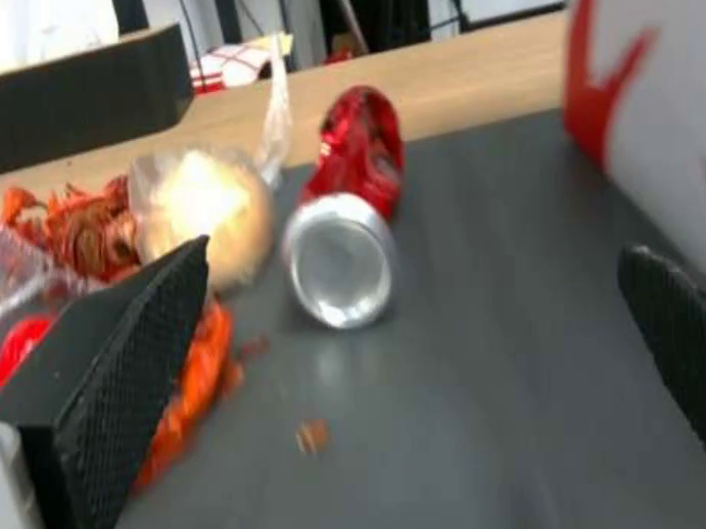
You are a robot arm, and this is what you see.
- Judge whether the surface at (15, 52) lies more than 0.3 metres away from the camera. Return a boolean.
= True
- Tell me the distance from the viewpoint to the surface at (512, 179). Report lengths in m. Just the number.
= 0.315
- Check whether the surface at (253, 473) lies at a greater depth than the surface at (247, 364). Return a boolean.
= False
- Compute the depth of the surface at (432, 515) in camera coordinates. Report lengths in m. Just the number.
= 0.171
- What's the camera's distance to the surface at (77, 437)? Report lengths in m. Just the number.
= 0.072
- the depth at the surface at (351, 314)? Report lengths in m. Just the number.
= 0.245
